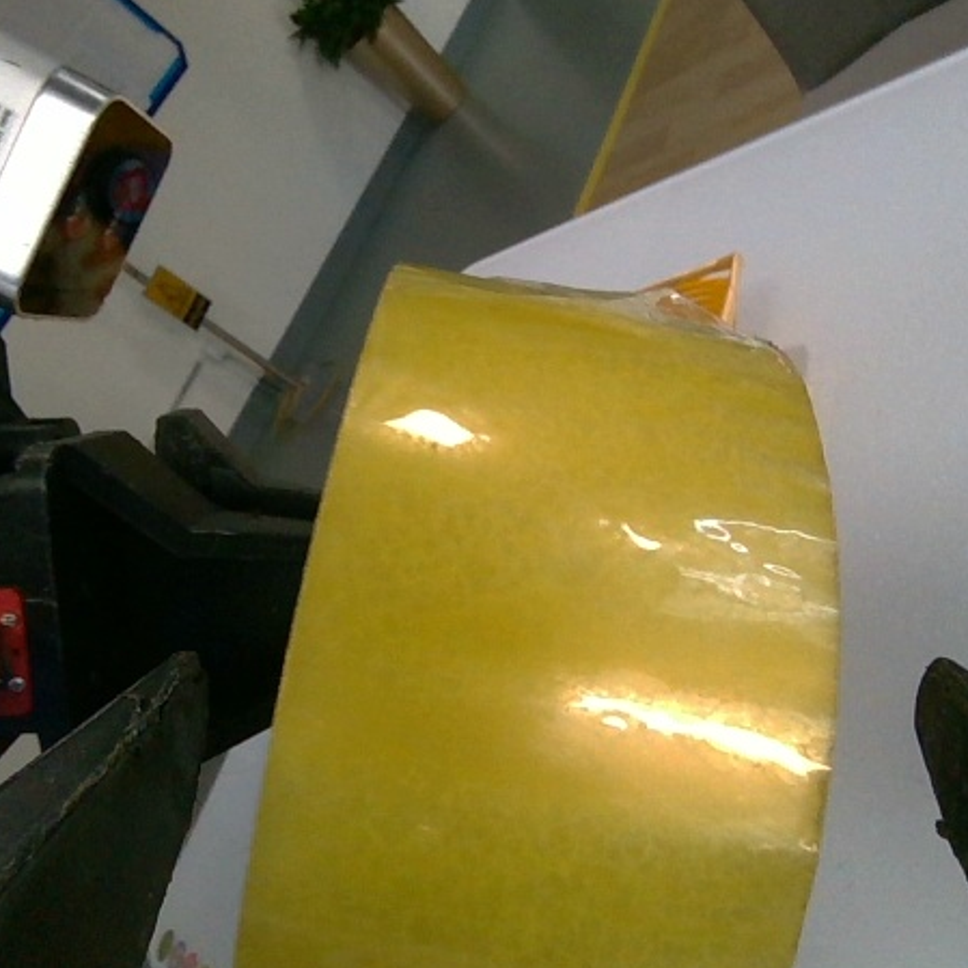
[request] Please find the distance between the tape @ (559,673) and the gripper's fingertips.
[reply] 0.028 m
